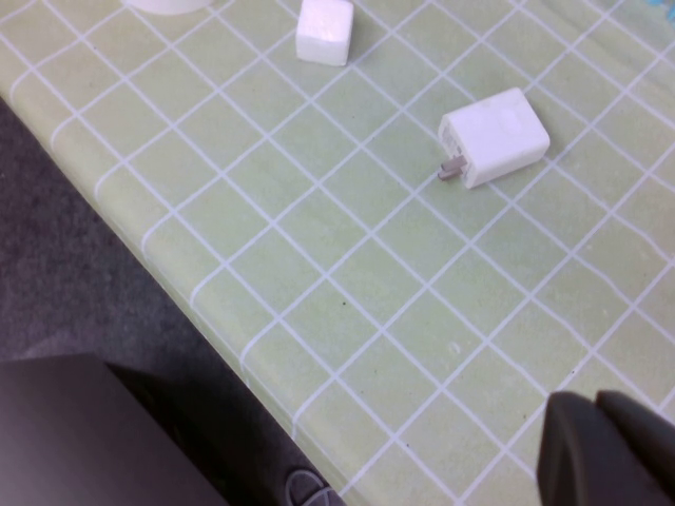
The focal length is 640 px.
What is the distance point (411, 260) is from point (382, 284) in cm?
2.4

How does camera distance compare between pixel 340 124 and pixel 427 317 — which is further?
pixel 340 124

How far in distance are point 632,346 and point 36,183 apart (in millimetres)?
1040

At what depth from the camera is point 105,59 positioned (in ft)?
1.412

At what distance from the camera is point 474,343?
1.230ft

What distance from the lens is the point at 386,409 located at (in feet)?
1.185

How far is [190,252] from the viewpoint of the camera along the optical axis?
39.1 centimetres

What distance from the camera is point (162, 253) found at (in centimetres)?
39.3

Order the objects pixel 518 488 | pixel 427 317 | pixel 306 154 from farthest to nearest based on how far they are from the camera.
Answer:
pixel 306 154 → pixel 427 317 → pixel 518 488

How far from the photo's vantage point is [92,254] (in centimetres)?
109.3

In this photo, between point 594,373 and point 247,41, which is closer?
point 594,373

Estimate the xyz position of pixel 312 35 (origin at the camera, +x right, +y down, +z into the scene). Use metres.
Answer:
(-0.010, -0.145, 0.411)

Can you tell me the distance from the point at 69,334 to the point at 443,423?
2.772ft

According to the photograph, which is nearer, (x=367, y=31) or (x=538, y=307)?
(x=538, y=307)

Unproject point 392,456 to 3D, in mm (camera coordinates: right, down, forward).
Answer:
(35, 108, 353)

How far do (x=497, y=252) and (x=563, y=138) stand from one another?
3.74 inches

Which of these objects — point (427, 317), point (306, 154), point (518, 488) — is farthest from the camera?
point (306, 154)

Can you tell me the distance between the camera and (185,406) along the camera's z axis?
1.015m

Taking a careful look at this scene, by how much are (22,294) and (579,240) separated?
3.101ft

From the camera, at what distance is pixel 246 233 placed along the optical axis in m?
0.395

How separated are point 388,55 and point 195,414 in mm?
735

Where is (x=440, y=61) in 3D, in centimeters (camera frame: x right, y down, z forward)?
(7.6, -13.7, 43.8)

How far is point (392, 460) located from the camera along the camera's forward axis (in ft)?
1.155
